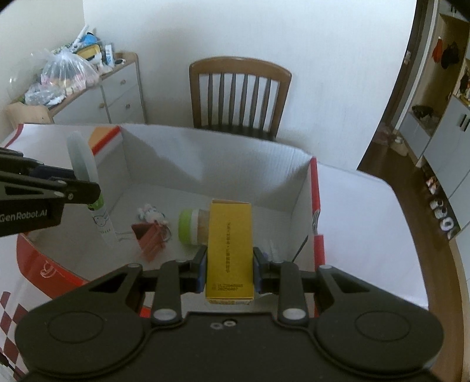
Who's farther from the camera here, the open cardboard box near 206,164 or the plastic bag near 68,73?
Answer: the plastic bag
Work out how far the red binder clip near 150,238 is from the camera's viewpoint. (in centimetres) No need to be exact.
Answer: 24 cm
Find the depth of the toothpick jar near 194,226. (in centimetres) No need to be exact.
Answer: 25 cm
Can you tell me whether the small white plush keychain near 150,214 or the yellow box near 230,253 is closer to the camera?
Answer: the yellow box
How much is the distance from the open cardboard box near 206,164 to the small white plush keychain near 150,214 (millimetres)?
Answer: 103 mm
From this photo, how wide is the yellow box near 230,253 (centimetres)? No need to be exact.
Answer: 3 cm
